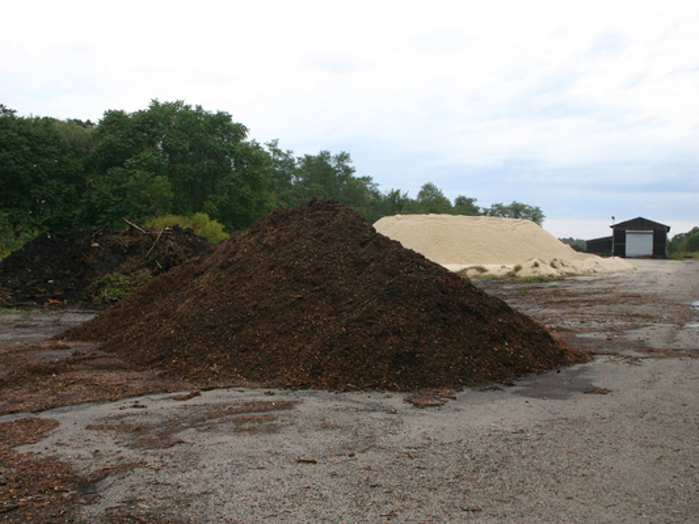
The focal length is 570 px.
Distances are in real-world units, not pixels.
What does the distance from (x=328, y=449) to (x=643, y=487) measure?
1.79 m

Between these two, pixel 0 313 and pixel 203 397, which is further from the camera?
pixel 0 313

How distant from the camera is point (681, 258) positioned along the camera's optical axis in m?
52.0

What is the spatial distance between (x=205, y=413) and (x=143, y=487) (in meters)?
1.45

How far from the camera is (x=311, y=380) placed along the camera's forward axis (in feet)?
17.5

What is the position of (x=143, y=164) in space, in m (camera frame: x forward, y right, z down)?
(33.10, -12.07, -5.73)

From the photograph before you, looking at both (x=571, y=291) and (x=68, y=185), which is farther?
(x=68, y=185)

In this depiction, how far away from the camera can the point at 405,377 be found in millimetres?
5359

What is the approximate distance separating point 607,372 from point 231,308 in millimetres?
4238

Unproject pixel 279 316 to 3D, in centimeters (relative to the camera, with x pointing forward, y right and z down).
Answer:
(623, -77, 60)

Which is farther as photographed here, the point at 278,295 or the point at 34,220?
the point at 34,220

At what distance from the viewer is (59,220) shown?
3248 cm

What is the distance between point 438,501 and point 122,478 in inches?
66.4

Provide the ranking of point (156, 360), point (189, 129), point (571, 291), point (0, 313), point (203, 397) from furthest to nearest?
1. point (189, 129)
2. point (571, 291)
3. point (0, 313)
4. point (156, 360)
5. point (203, 397)

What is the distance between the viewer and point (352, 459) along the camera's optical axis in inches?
135

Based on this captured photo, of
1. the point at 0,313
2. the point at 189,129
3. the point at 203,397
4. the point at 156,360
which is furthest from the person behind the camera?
the point at 189,129

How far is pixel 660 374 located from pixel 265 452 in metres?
4.57

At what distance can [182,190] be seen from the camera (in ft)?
120

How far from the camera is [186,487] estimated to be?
2.95m

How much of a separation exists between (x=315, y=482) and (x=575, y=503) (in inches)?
52.5

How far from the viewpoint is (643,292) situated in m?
17.2

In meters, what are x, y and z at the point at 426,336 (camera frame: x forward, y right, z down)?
(5.81, 0.79, 0.76)

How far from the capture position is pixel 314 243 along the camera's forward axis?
7385 millimetres
